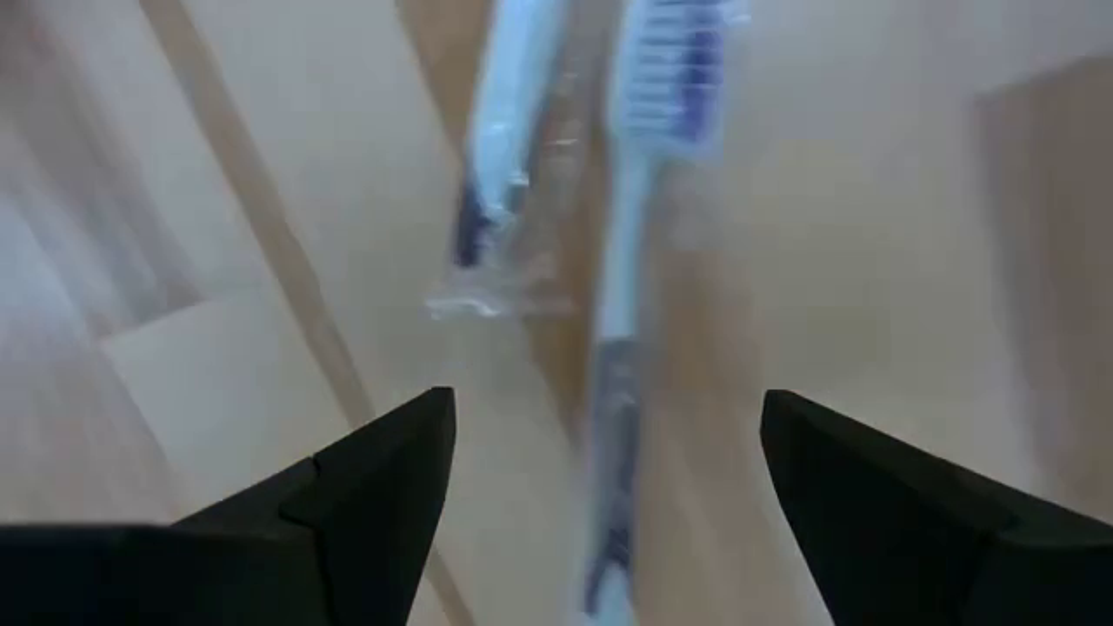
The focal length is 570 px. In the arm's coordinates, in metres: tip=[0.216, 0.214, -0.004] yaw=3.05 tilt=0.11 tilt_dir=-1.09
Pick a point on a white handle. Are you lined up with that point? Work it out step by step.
White handle: pixel (496, 120)
Where the gripper would land: (610, 401)
Error right in the image ≈ -0.021 m
Error up in the image ≈ 0.053 m
Image right, in the arm's axes = (cos(yaw), sin(yaw)) = (cos(3.05), sin(3.05)) = (-0.996, 0.091)
Image up, in the arm's axes = (-sin(yaw), cos(yaw)) = (-0.091, -0.996)
Move = error right × image right + error up × image up = -0.021 × (-0.996, 0.091) + 0.053 × (-0.091, -0.996) = (0.016, -0.055) m
New position = tip + move = (0.216, 0.214) + (0.016, -0.055) = (0.232, 0.159) m
Length of the move = √(0.016² + (-0.055)²) = 0.057 m
Lined up (within 0.02 m)? 0.057 ≥ 0.02, so no
